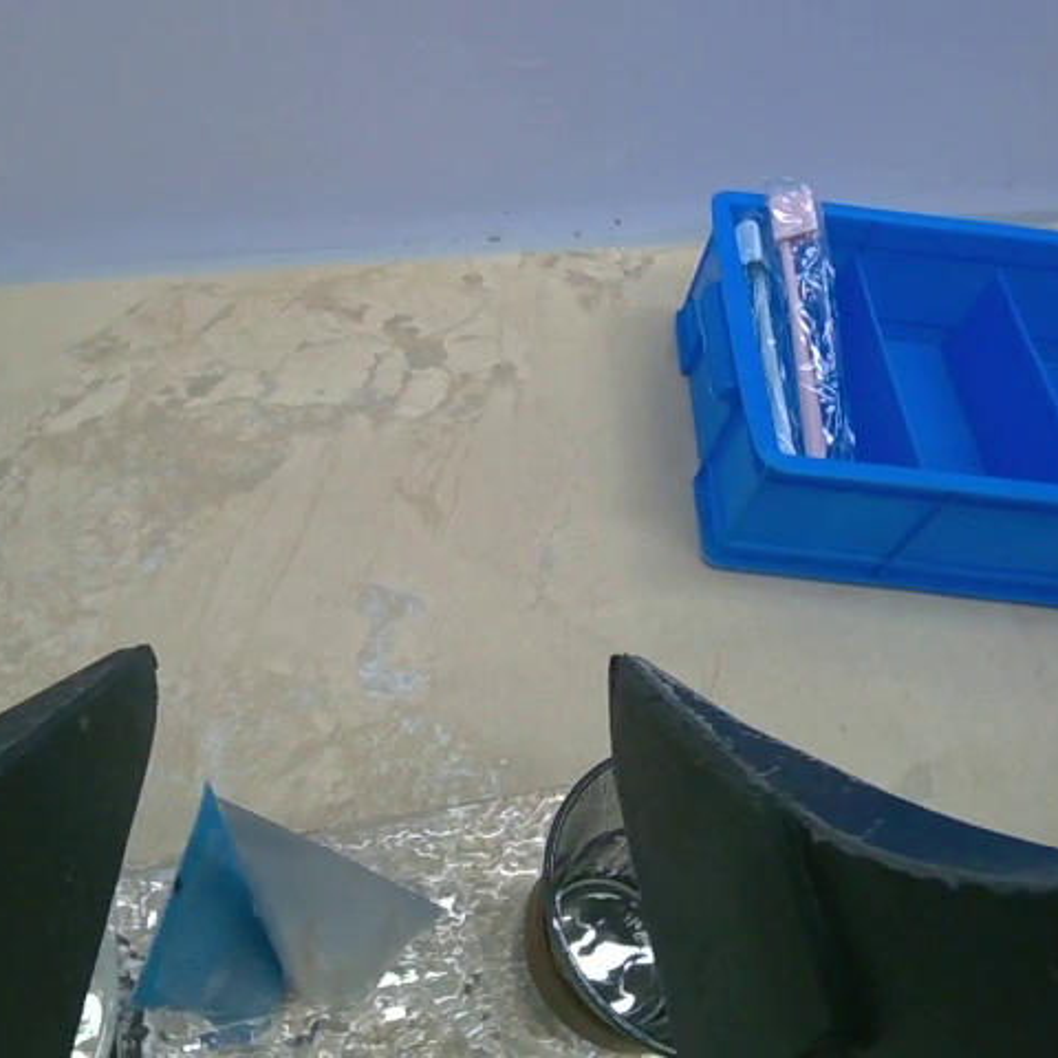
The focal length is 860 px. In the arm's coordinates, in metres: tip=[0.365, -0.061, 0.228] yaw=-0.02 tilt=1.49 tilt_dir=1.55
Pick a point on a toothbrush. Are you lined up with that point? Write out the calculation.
Toothbrush: at (748, 232)
Going straight down, the gripper lands at: (369, 946)
Offset right in the image ≈ 0.188 m
Offset up in the image ≈ 0.335 m
Image right, in the arm's axes = (cos(yaw), sin(yaw)) = (cos(-0.02), sin(-0.02)) = (1.000, -0.020)
Image up, in the arm's axes = (-sin(yaw), cos(yaw)) = (0.020, 1.000)
Move = offset right × image right + offset up × image up = 0.188 × (1.000, -0.020) + 0.335 × (0.020, 1.000) = (0.195, 0.331) m
Target = tip + move = (0.365, -0.061) + (0.195, 0.331) = (0.560, 0.270) m
Distance to move = √(0.195² + 0.331²) = 0.384 m
Lined up (within 0.02 m)? 0.384 ≥ 0.02, so no
